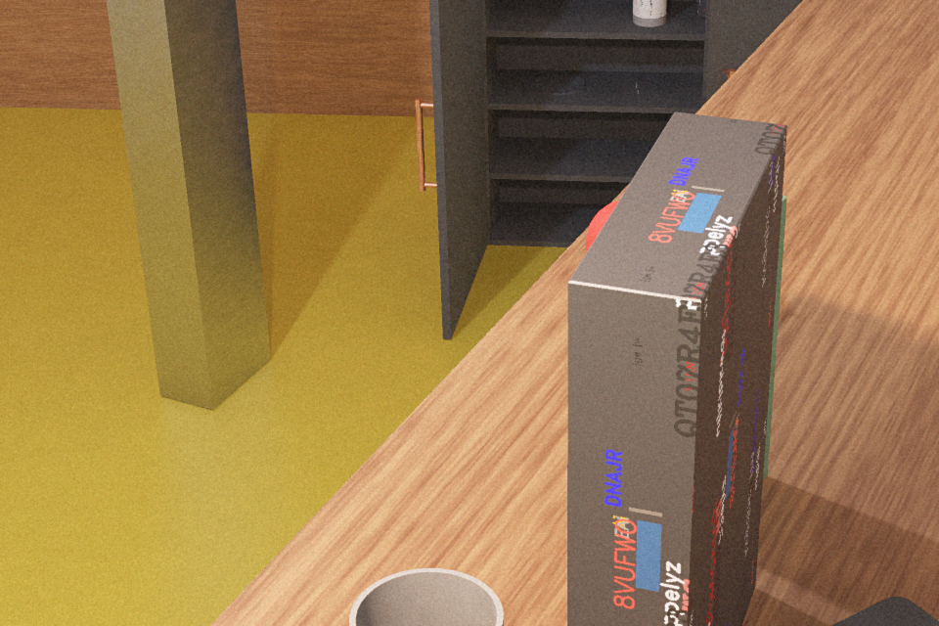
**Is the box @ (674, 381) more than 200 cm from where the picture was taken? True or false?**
False

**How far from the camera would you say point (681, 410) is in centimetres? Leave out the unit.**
75.5

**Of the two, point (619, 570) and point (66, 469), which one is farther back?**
point (66, 469)

